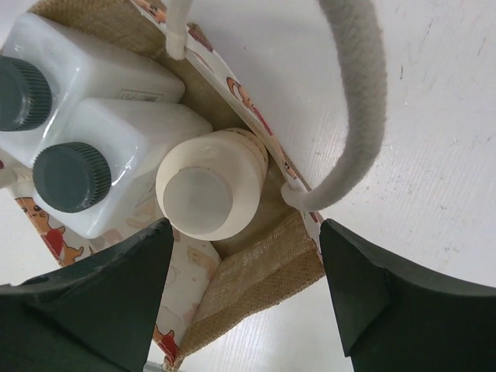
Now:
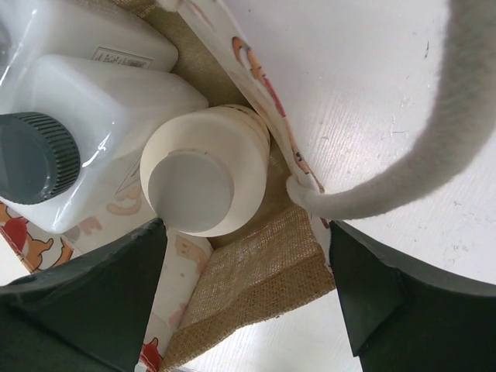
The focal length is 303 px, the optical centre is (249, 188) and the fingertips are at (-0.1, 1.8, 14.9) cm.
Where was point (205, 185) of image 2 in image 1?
[207, 195]
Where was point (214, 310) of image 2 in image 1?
[223, 306]
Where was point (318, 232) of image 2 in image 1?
[310, 229]
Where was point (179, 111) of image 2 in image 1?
[186, 136]
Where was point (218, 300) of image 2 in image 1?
[226, 298]
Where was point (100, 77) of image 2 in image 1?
[125, 112]
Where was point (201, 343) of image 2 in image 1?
[213, 332]
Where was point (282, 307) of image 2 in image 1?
[281, 295]
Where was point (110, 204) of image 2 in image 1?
[129, 218]
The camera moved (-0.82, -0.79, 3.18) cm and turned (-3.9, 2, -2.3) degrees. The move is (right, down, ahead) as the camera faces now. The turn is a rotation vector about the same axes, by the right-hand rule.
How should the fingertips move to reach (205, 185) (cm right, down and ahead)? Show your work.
In image 1: (207, 195)
Lens distortion: small
Without the rotation = (207, 195) rotated by (3.9, -2, 2.3) degrees = (196, 172)
Shift in y = 172 - 185 = -13 px
Pixels from centre = 172 - 188 = -16 px
Depth = (focal length · move down - pixels from centre · move ahead) / shift = (303 · (-0.79) - (-16) · 3.18) / (-13) = (-239.37 - (-50.88)) / (-13) = -188.49 / (-13) = 14.5 cm
Right of the camera = (x - centre x) · depth / focal length = (205 - 249) · 14.5 / 303 = -2.1 cm
Down from the camera = (y - centre y) · depth / focal length = (185 - 188) · 14.5 / 303 = -0.1 cm
From the fingertips = (right, down, depth) - fingertips = (-2.1, -0.1, 14.5) - (-0.1, 1.8, 14.9) = (-2.0, -1.9, -0.4) cm
Between the fingers? maybe
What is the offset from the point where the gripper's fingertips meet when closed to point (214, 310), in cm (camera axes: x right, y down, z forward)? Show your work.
In image 1: (223, 306)
Lens distortion: small
Without the rotation = (223, 306) rotated by (3.9, -2, 2.3) degrees = (209, 282)
Shift in y = 282 - 310 = -28 px
Pixels from centre = 282 - 188 = 94 px
Depth = (focal length · move down - pixels from centre · move ahead) / shift = (303 · (-0.79) - 94 · 3.18) / (-28) = (-239.37 - 298.92) / (-28) = -538.29 / (-28) = 19.2 cm
Right of the camera = (x - centre x) · depth / focal length = (214 - 249) · 19.2 / 303 = -2.2 cm
Down from the camera = (y - centre y) · depth / focal length = (310 - 188) · 19.2 / 303 = 7.7 cm
From the fingertips = (right, down, depth) - fingertips = (-2.2, 7.7, 19.2) - (-0.1, 1.8, 14.9) = (-2.1, 5.9, 4.3) cm
Between the fingers? no
